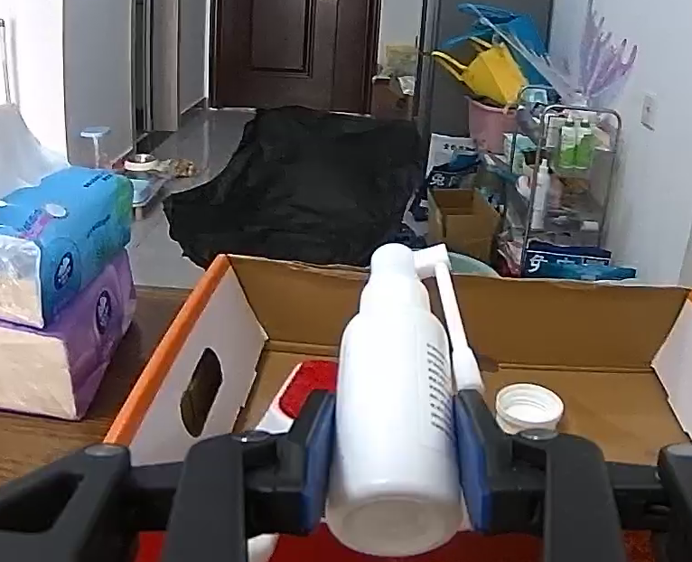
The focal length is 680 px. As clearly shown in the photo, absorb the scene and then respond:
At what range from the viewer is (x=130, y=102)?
3.291 metres

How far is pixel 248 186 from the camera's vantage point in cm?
169.0

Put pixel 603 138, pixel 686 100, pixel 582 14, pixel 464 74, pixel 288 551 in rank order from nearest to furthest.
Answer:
pixel 288 551 → pixel 686 100 → pixel 603 138 → pixel 582 14 → pixel 464 74

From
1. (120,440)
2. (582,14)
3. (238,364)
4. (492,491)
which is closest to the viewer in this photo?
(492,491)

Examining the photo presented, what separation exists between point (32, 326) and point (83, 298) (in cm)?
4.5

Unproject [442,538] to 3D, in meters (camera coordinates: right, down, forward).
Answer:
(0.019, 0.052, 0.128)

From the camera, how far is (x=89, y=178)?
43.6cm

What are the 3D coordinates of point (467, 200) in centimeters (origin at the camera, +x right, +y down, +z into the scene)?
(43.7, -29.0, 240.2)

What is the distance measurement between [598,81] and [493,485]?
2231mm

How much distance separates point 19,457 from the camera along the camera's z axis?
1.151ft

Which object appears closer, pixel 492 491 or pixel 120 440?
pixel 492 491

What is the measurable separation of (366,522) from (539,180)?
193.3 centimetres

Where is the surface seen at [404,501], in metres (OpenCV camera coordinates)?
(0.010, 0.042, 0.123)

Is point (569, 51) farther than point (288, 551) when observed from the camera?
Yes

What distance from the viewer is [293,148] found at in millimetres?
1697

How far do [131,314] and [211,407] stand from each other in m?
0.151

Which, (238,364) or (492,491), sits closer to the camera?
(492,491)

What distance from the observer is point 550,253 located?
75.97 inches

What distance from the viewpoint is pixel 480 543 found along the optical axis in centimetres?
24.0

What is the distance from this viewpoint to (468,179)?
8.682 ft

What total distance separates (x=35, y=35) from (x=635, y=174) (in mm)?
2236

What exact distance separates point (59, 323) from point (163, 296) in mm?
171

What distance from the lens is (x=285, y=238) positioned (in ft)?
5.326
